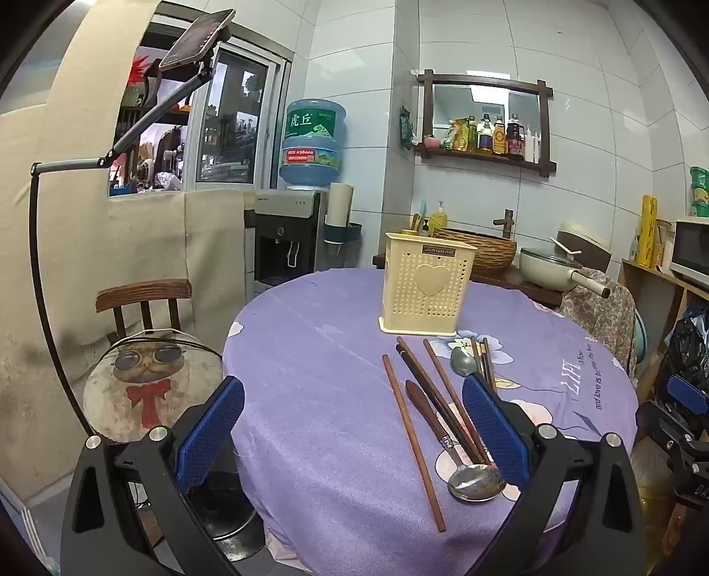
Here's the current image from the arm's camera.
Between pixel column 220, row 369 and pixel column 342, row 128, the one that lies farther from the camera is pixel column 342, row 128.
Between pixel column 499, row 430 and pixel column 284, row 370, the one that lies farther from the camera is pixel column 284, row 370.
Between pixel column 473, row 387 and pixel column 210, row 316, the one that lies farther from the camera is pixel column 210, row 316.
The estimated depth of pixel column 143, row 189 from the camera is 30.0 in.
